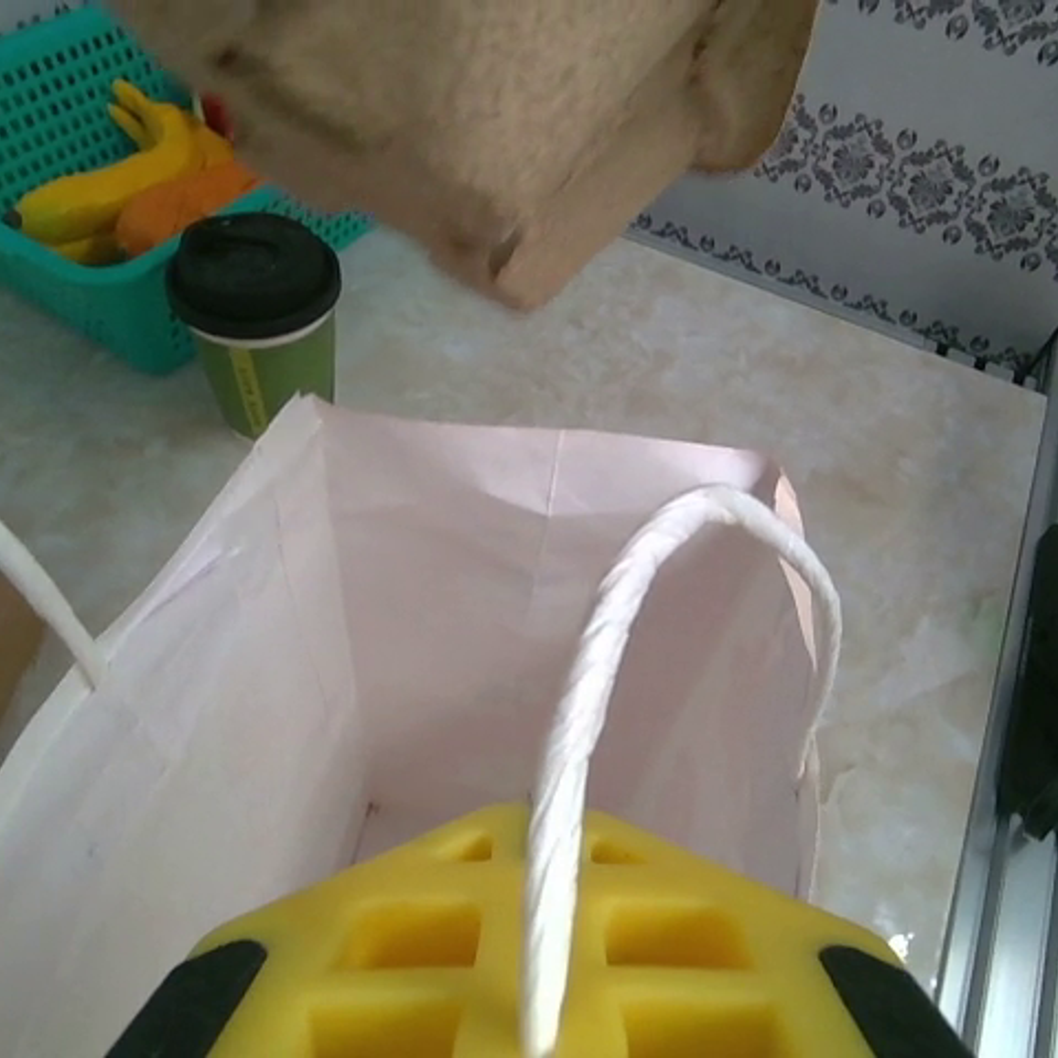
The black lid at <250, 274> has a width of 85mm.
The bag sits 267mm from the camera.
